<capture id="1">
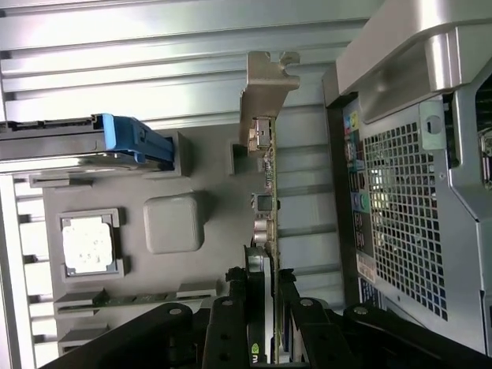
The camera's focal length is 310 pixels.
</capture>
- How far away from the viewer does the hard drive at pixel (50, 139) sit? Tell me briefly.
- Around 15.0 cm.
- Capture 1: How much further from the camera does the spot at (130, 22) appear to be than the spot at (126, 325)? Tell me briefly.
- About 21.2 cm.
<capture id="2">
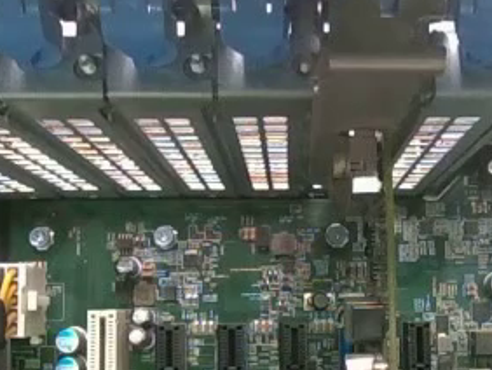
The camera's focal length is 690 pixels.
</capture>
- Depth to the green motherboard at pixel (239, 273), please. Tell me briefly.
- Depth: 23.6 cm.
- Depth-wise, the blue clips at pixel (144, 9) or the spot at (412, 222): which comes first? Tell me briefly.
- the blue clips at pixel (144, 9)
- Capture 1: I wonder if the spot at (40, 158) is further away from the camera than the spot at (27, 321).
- Nope
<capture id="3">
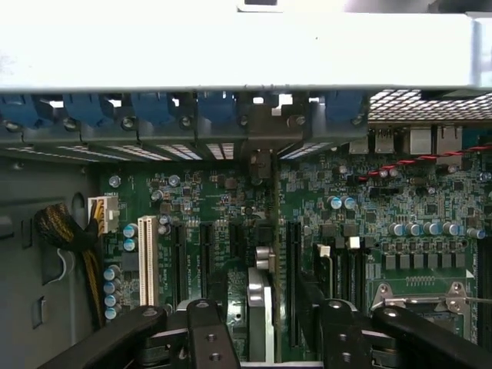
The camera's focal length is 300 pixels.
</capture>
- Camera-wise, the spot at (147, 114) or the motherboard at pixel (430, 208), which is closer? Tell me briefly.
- Looks like the spot at (147, 114).
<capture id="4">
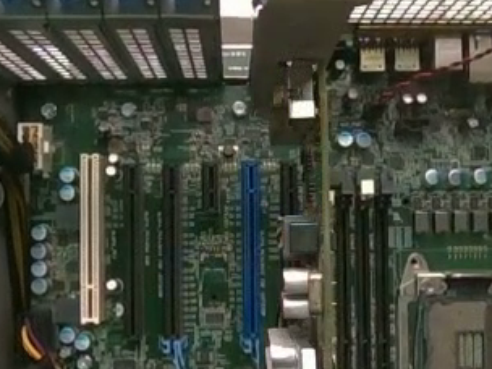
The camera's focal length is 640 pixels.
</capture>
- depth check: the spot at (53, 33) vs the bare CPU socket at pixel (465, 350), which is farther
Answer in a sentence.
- The more distant is the bare CPU socket at pixel (465, 350).
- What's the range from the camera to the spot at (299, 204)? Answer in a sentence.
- The camera is 33.6 cm from the spot at (299, 204).
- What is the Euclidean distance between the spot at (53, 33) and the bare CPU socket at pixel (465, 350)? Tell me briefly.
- roughly 25.6 cm
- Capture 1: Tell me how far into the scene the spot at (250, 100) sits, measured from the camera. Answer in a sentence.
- The spot at (250, 100) sits about 13.8 cm away.
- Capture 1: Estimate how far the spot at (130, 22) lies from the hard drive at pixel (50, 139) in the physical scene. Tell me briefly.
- About 20.5 cm, straight-line.
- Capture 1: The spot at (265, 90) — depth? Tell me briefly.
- About 13.0 cm.
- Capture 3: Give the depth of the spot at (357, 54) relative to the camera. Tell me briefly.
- Close to 6.9 cm.
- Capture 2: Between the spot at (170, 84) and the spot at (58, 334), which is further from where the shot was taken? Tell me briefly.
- The spot at (58, 334).
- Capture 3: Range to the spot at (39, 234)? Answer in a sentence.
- I'd say 15.9 cm.
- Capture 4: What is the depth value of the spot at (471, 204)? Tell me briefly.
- Roughly 33.9 cm from the viewpoint.
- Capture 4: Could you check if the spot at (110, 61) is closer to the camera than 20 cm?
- Nope
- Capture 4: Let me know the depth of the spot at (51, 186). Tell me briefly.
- Close to 33.7 cm.
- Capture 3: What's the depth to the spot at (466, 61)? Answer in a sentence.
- I'd estimate 7.0 cm.
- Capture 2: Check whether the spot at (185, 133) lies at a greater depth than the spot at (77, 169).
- Nope
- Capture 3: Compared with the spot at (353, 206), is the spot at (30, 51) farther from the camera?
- Nope
